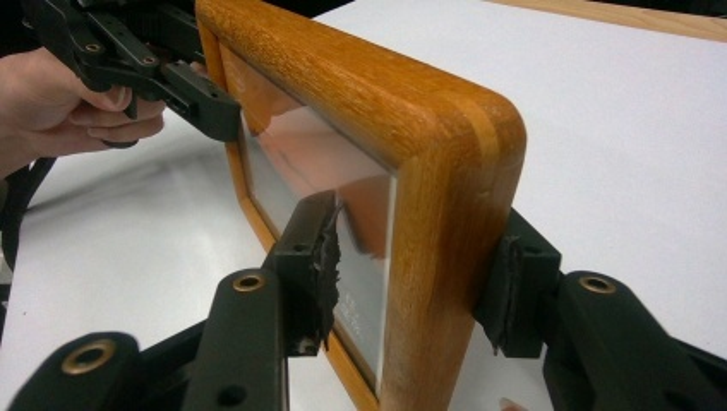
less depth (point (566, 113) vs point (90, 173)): point (566, 113)
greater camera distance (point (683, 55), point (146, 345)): point (683, 55)
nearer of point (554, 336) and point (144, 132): point (554, 336)
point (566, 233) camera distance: 18.3 cm
